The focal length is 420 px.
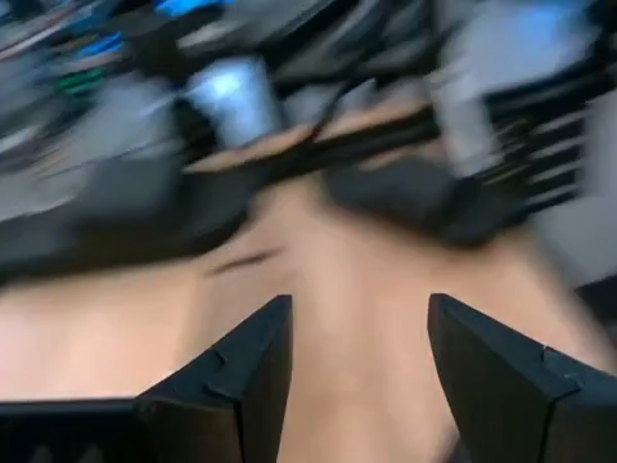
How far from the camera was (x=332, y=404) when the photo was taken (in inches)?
13.73

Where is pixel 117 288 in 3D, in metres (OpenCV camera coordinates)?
(-0.256, 0.077, 0.564)

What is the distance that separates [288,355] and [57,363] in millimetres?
497

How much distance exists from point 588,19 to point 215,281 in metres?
0.627

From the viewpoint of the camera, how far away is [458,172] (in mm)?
457

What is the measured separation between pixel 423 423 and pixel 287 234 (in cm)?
29.8

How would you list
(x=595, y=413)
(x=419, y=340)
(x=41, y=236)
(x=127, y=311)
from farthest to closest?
(x=41, y=236) > (x=127, y=311) > (x=419, y=340) > (x=595, y=413)

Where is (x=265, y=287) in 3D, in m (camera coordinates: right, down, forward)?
(-0.050, 0.065, 0.484)

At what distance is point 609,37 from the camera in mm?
565

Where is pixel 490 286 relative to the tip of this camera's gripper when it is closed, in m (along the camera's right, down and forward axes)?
(0.162, 0.033, 0.286)

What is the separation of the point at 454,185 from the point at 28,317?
57.8 centimetres

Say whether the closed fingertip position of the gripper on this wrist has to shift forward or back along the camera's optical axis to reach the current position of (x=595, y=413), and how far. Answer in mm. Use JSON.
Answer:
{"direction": "back", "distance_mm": 60}

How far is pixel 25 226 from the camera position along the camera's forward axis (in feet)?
2.200

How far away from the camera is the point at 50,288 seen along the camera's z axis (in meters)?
0.610

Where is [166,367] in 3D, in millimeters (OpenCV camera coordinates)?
(-147, 141, 434)

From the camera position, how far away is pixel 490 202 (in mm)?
442

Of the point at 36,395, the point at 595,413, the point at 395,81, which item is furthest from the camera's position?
the point at 395,81

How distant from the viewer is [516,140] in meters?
0.629

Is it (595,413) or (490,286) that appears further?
(490,286)

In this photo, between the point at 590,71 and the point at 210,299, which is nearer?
the point at 210,299

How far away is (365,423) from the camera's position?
32.8cm

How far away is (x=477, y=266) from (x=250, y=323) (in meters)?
0.379

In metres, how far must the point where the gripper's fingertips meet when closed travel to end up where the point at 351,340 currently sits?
0.298

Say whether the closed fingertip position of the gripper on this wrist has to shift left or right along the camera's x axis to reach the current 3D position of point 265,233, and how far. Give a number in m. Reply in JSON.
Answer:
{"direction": "left", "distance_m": 0.071}

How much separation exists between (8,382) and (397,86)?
0.750 m

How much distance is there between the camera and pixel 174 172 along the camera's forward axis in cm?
58.6

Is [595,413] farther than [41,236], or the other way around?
[41,236]
